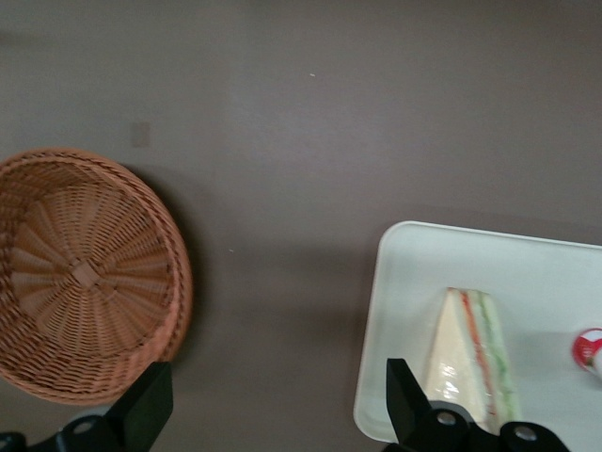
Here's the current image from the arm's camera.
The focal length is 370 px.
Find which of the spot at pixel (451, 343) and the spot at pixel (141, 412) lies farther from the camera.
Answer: The spot at pixel (451, 343)
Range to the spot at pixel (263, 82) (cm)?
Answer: Around 41.4 cm
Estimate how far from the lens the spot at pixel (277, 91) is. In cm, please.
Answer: Around 41.4 cm
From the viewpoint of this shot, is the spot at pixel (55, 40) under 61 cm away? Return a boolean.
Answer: True
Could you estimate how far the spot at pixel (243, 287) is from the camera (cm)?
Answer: Around 44.3 cm
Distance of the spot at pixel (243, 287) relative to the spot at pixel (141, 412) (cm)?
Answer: Around 32.6 cm
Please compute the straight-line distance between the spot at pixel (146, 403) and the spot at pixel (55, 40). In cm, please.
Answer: Around 49.0 cm
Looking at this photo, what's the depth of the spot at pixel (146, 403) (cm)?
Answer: Around 12.1 cm
